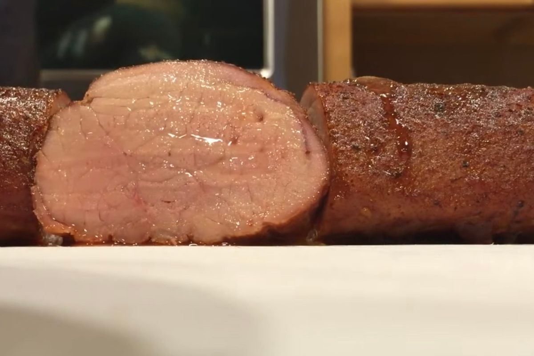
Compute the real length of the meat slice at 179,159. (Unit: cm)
7.3 cm
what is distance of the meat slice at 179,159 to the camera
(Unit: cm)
19.1 cm
